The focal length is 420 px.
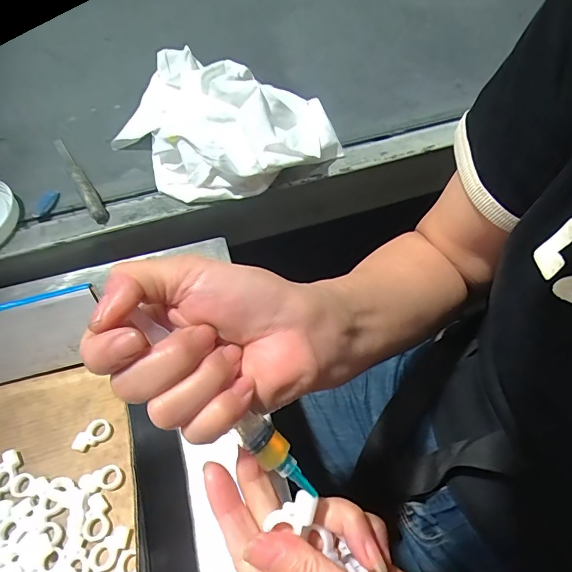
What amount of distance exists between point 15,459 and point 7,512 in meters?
0.040

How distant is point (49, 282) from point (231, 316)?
0.357m

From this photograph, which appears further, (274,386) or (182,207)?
(182,207)

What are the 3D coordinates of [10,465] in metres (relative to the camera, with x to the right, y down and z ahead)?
(-0.220, 0.143, 0.332)

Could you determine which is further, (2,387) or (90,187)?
(90,187)

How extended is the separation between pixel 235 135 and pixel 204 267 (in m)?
0.342

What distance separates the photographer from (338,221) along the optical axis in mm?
562

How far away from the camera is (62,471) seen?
0.336 m

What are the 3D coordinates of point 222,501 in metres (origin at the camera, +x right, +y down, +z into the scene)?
(-0.030, 0.102, 0.197)

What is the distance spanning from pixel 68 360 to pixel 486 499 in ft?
1.225

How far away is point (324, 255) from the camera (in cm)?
56.8

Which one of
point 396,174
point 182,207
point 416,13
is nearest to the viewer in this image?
point 182,207

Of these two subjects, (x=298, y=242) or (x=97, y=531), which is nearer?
(x=97, y=531)

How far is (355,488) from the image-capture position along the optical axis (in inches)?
18.51

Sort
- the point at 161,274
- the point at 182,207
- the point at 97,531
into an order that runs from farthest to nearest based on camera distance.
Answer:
the point at 182,207, the point at 97,531, the point at 161,274

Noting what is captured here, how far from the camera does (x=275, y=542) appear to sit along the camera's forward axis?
0.605ft

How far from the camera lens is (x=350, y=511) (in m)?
0.204

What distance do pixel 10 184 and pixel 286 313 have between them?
0.474 m

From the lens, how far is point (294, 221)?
1.743 feet

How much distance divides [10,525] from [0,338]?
0.144 metres

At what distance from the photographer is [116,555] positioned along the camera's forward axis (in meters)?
0.295

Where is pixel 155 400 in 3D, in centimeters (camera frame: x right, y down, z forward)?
(-5.5, 4.8, 17.6)

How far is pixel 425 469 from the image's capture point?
14.82 inches
